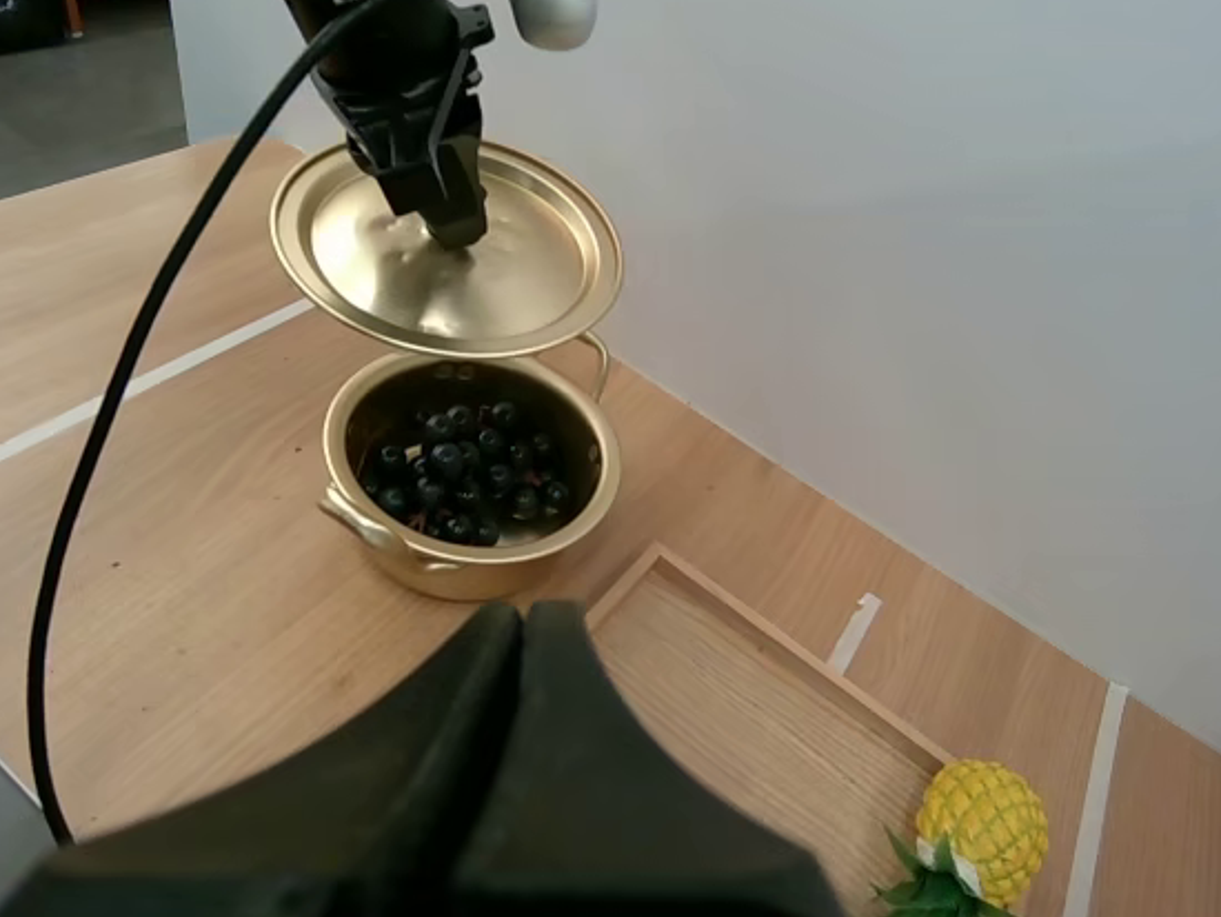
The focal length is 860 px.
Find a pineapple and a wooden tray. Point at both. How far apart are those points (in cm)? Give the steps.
Pineapple: at (980, 853), depth: about 39.4 cm
Wooden tray: at (786, 738), depth: about 47.0 cm
Offset in the image plane: about 7.9 cm
Depth offset = 47.0 - 39.4 = 7.6 cm
Distance = sqrt(offset in the image plane^2 + depth offset^2) = sqrt(7.9^2 + 7.6^2) = 11.0 cm
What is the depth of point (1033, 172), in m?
0.45
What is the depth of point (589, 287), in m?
0.44
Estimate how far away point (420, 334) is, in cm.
38.9
